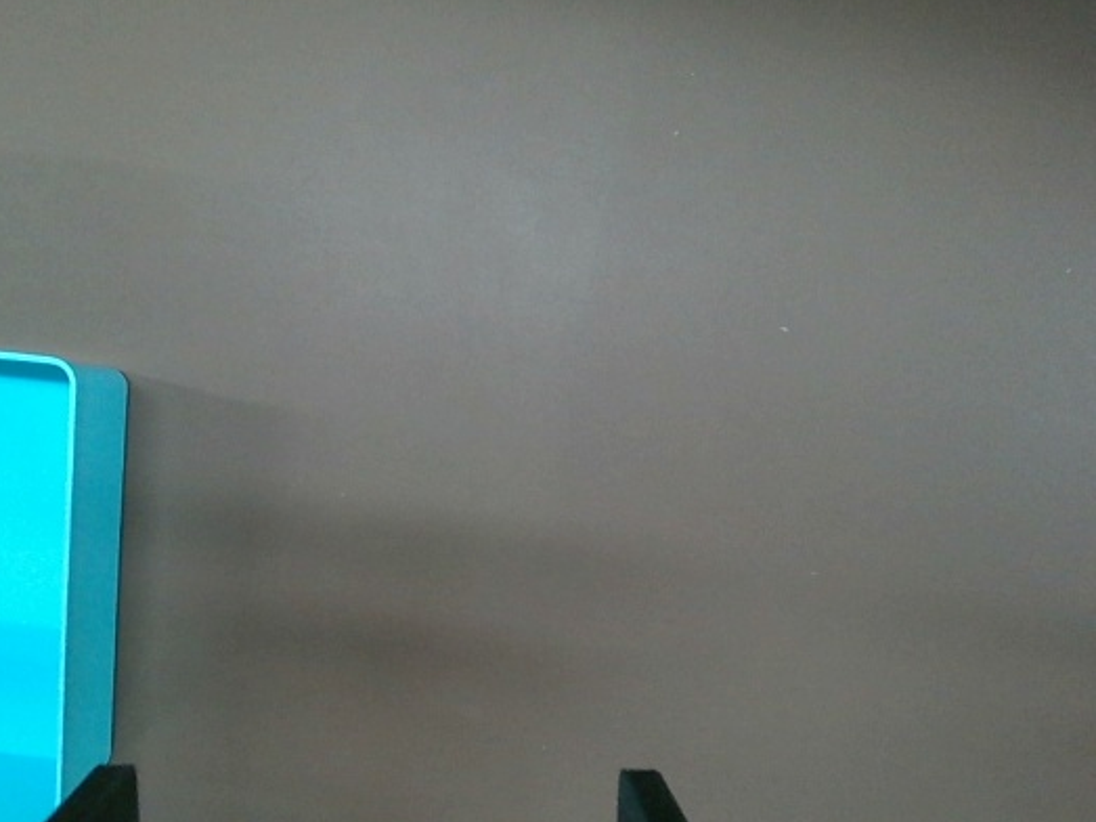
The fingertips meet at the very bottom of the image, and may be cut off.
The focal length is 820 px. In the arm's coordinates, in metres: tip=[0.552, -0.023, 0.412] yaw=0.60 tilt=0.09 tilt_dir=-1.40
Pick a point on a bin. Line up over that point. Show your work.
Bin: pixel (99, 596)
Going straight down, the gripper lands at: (440, 463)
Offset right in the image ≈ -0.235 m
Offset up in the image ≈ -0.082 m
Image right, in the arm's axes = (cos(yaw), sin(yaw)) = (cos(0.60), sin(0.60)) = (0.825, 0.565)
Image up, in the arm's axes = (-sin(yaw), cos(yaw)) = (-0.565, 0.825)
Move = offset right · image right + offset up · image up = -0.235 · (0.825, 0.565) + (-0.082) · (-0.565, 0.825) = (-0.148, -0.200) m
New position = tip + move = (0.552, -0.023) + (-0.148, -0.200) = (0.404, -0.223) m
Distance to move = √((-0.148)² + (-0.200)²) = 0.249 m
Lined up before moving (within 0.02 m)? 0.249 ≥ 0.02, so no
